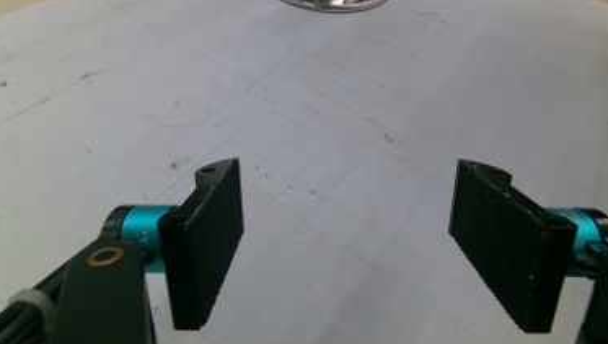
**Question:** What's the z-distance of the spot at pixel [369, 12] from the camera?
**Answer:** around 0.368 metres

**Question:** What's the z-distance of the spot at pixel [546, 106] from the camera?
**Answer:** around 0.289 metres

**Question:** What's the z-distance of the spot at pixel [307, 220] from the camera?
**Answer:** around 0.208 metres

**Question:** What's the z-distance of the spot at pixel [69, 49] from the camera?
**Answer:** around 0.293 metres

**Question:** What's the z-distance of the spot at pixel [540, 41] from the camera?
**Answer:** around 0.356 metres

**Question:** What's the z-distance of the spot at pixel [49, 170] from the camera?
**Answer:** around 0.217 metres

